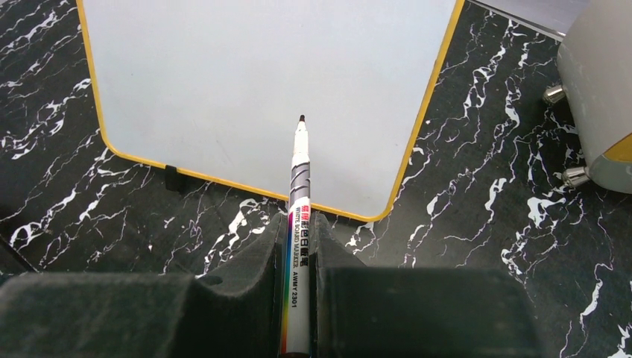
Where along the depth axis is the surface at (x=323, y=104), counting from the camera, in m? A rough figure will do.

0.31m

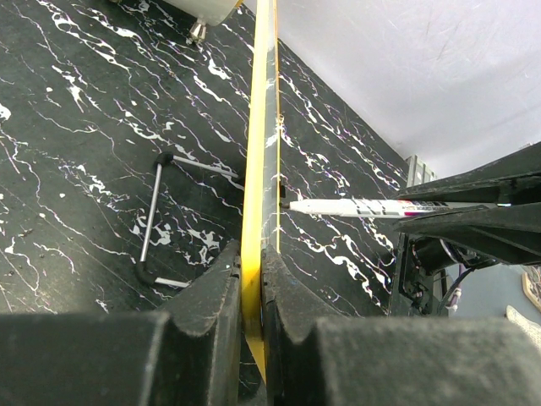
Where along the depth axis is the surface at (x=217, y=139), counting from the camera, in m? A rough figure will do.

0.49m

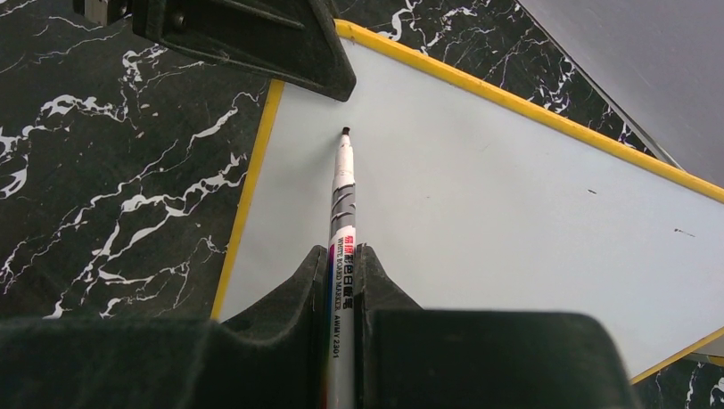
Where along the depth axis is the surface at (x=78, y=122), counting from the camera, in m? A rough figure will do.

0.34m

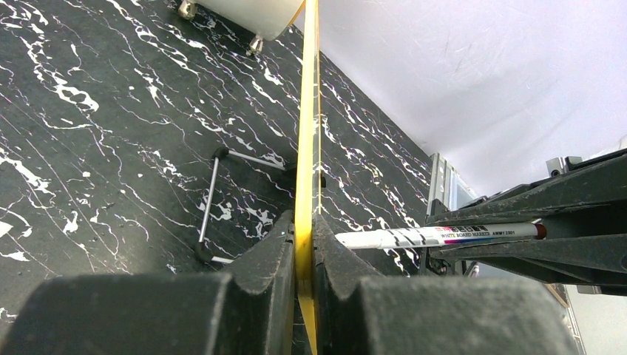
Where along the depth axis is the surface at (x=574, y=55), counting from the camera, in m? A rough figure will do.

0.63m

